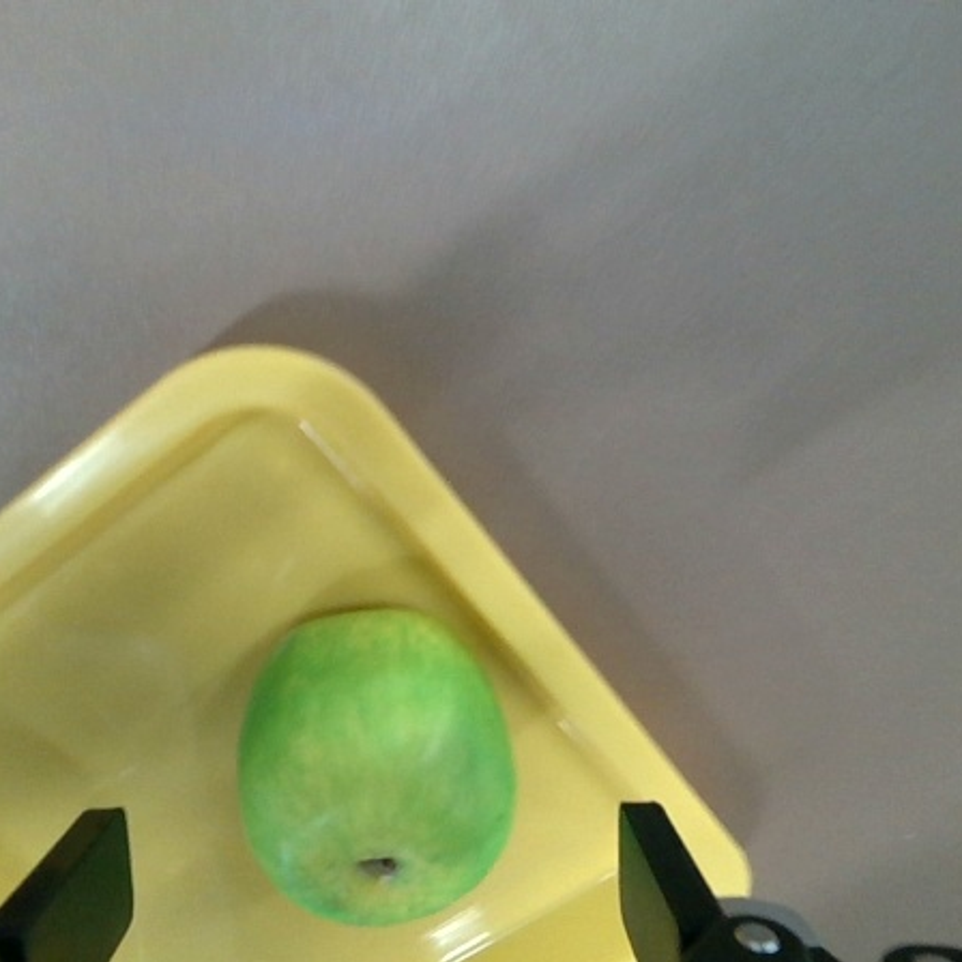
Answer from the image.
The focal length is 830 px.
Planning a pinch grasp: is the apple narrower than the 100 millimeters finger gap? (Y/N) Y
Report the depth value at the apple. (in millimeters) 199 millimeters
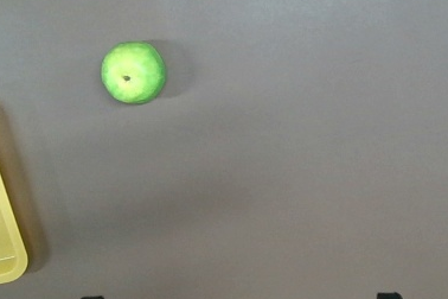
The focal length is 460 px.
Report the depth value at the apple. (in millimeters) 555 millimeters
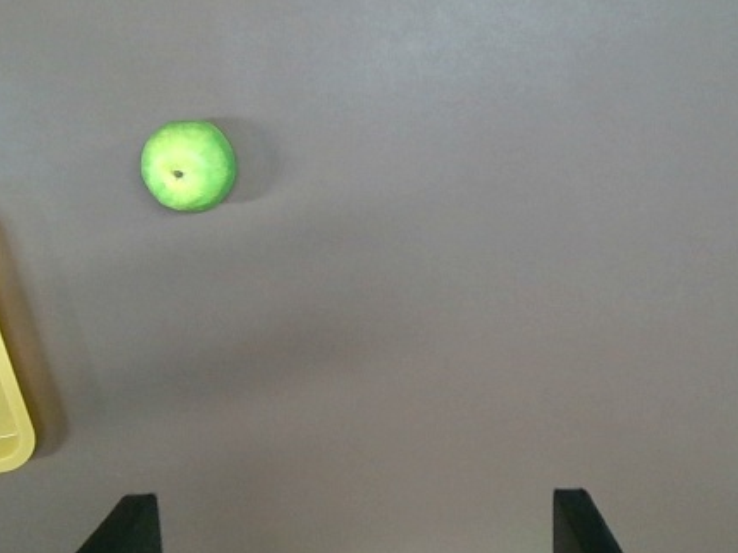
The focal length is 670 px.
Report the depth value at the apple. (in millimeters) 548 millimeters
